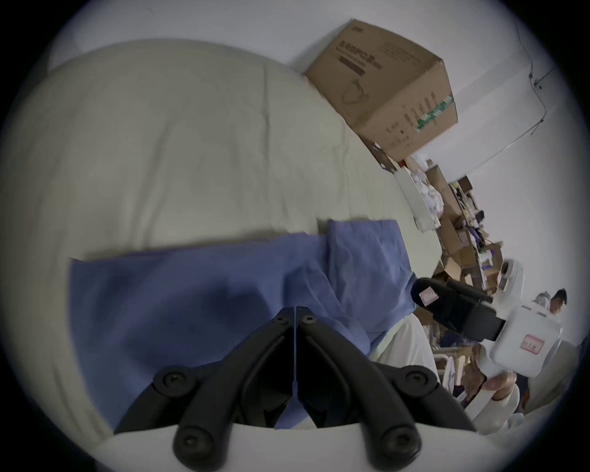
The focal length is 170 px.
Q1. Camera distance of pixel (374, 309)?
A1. About 0.192 metres from the camera.

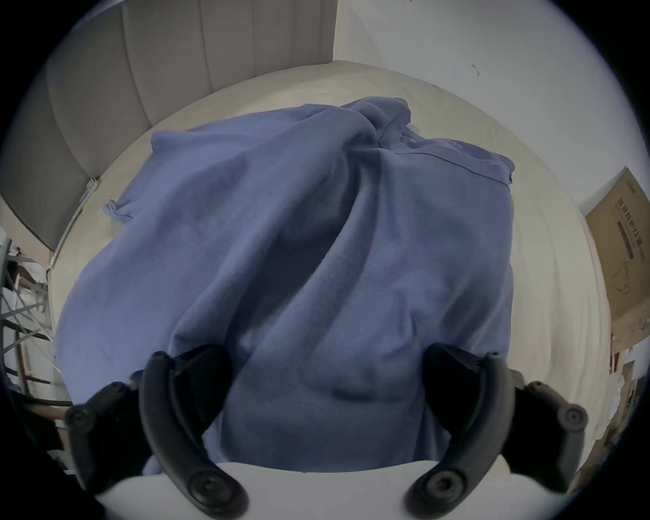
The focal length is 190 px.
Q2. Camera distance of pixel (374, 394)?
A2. About 0.075 metres from the camera.

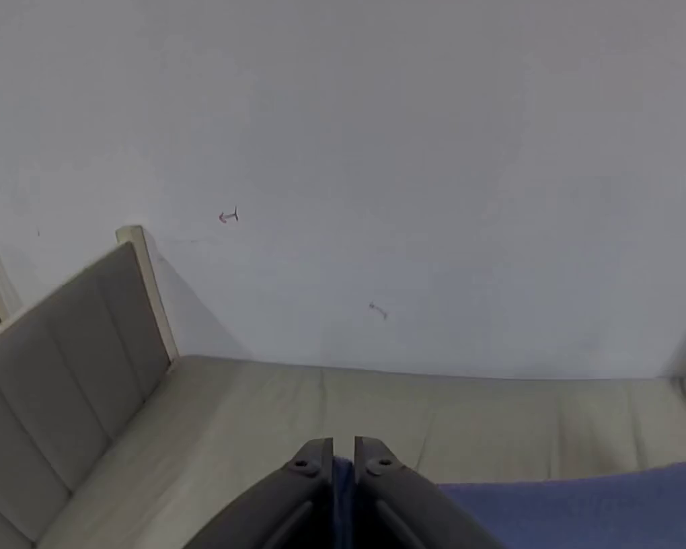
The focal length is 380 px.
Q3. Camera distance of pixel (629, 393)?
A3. About 0.754 metres from the camera.

